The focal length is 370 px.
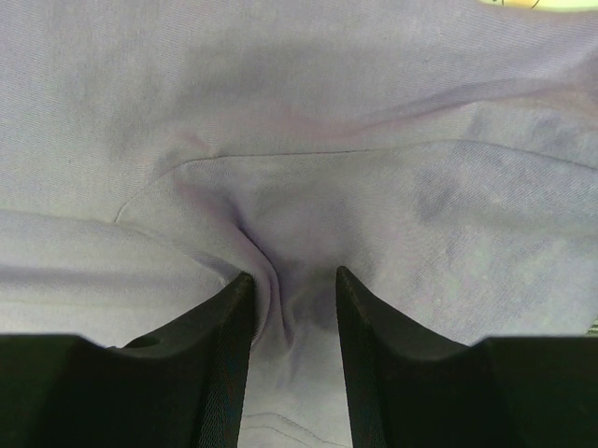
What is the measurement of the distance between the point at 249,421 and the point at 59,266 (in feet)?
0.38

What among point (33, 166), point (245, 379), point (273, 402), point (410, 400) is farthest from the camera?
point (273, 402)

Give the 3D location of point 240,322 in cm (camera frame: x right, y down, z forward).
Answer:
(-1.7, 2.7, 10.5)

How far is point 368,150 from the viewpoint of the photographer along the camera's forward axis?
0.14m

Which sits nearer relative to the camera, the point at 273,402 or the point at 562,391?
the point at 562,391

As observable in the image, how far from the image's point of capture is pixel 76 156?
0.462 ft

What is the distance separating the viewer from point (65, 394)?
34 millimetres

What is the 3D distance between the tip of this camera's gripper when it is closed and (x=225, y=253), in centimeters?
3.0

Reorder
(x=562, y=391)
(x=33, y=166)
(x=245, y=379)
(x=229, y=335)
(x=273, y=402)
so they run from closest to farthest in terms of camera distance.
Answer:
(x=562, y=391), (x=229, y=335), (x=245, y=379), (x=33, y=166), (x=273, y=402)

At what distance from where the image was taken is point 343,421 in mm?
178

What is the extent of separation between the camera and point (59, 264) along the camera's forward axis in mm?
155

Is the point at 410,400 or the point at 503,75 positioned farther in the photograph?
the point at 503,75

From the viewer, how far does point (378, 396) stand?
6.7 centimetres

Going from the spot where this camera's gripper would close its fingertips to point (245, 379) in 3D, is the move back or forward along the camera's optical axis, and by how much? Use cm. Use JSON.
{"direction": "back", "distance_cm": 3.4}

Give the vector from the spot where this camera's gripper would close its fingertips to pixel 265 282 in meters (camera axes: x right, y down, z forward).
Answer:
(-0.013, 0.004, 0.005)

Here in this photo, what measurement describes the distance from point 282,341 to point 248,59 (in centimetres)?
11.7

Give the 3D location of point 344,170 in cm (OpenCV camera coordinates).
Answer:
(1.8, -2.3, 14.4)

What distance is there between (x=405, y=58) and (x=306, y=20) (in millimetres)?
38

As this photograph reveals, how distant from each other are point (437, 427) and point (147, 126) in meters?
0.13

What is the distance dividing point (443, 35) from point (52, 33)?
136 mm

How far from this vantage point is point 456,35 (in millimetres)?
128

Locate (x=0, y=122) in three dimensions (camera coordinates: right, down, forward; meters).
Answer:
(-0.111, -0.039, 0.135)

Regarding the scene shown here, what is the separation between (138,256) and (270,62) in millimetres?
95

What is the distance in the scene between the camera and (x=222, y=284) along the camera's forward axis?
15.8 centimetres

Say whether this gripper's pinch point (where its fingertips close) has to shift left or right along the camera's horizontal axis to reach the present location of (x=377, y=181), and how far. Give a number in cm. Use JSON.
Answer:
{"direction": "right", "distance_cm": 3.2}

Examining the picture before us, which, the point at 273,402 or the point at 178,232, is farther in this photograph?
the point at 273,402

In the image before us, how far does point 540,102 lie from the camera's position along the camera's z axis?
0.427 feet
